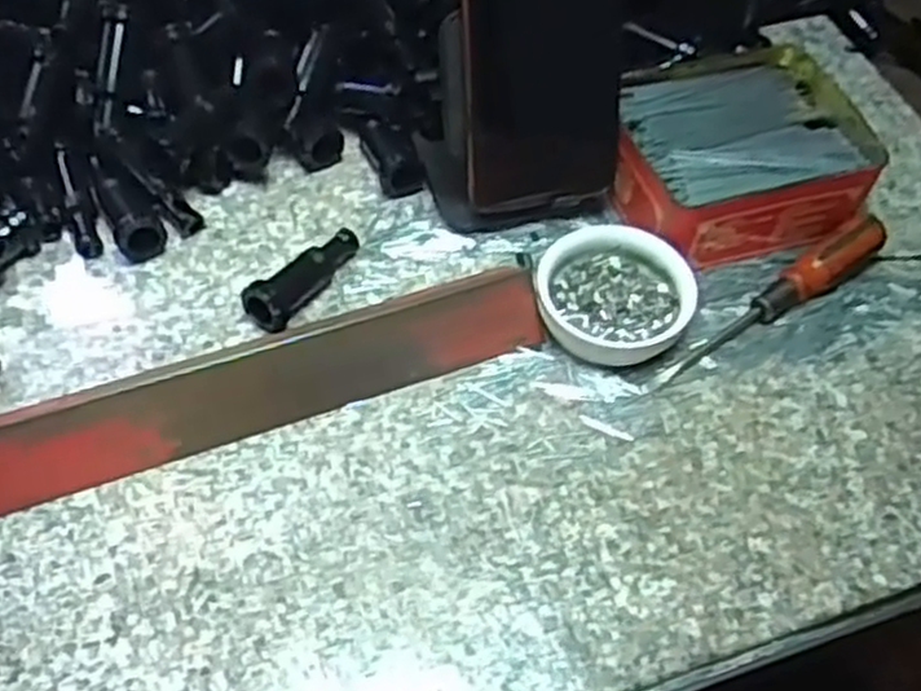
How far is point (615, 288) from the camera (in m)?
0.443
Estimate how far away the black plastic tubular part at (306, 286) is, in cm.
46.0
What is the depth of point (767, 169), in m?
0.477
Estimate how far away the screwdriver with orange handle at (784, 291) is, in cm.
46.0
